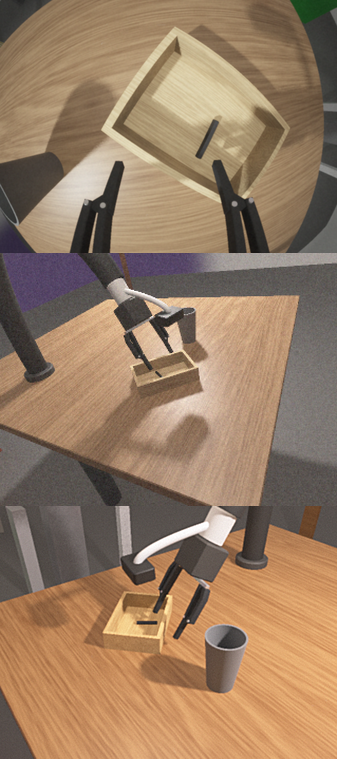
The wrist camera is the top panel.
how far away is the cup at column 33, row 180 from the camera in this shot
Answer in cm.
Approx. 8.7 centimetres.
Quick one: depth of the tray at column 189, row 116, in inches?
Approx. 5.6 inches.
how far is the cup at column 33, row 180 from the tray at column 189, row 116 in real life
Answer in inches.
Approx. 7.2 inches.
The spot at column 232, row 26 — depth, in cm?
Approx. 13.2 centimetres.
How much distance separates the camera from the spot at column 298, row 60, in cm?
Approx. 13.9 centimetres.
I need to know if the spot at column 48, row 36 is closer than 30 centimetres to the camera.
Yes.
